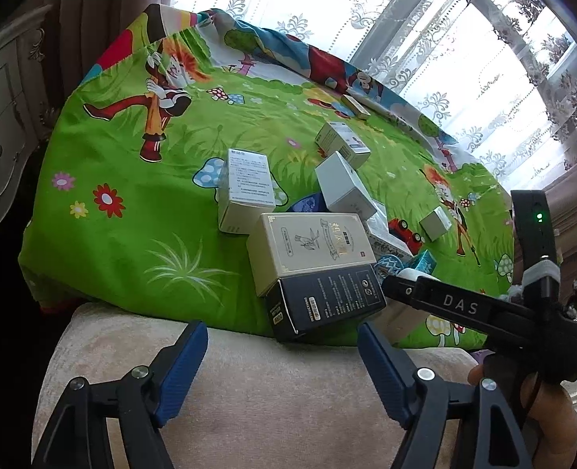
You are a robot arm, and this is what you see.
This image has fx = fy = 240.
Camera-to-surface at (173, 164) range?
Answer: 23.2 centimeters
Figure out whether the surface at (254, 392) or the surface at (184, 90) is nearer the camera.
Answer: the surface at (254, 392)
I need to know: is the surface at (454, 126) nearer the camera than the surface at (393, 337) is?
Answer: no
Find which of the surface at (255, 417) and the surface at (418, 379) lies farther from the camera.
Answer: the surface at (255, 417)
